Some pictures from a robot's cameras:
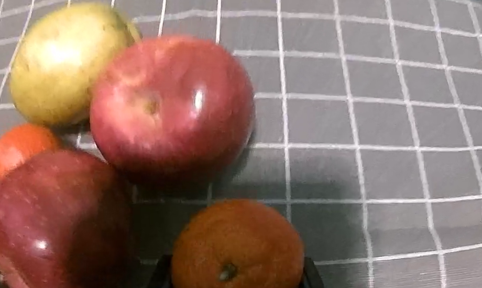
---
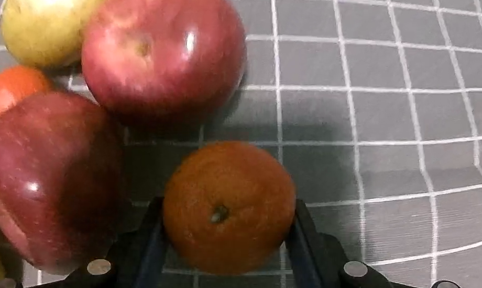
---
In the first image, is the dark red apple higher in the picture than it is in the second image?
no
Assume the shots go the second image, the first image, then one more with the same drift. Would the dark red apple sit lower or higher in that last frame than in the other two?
lower
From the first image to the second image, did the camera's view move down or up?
down
